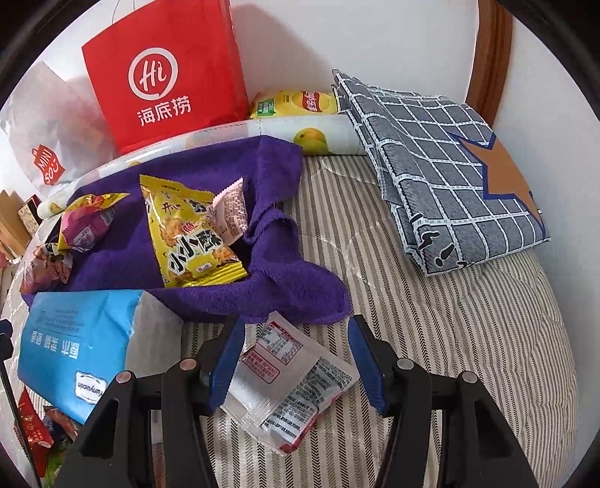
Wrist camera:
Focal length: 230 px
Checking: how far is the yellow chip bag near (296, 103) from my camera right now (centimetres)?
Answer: It's about 30.1 cm away.
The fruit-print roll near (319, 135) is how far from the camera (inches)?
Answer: 10.0 in from the camera.
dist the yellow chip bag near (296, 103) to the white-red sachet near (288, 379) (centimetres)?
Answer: Close to 36.4 cm.
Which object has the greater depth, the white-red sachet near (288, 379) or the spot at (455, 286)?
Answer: It's the spot at (455, 286).
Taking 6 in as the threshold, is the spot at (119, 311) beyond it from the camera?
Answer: Nope.
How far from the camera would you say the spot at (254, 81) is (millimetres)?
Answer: About 308 mm.
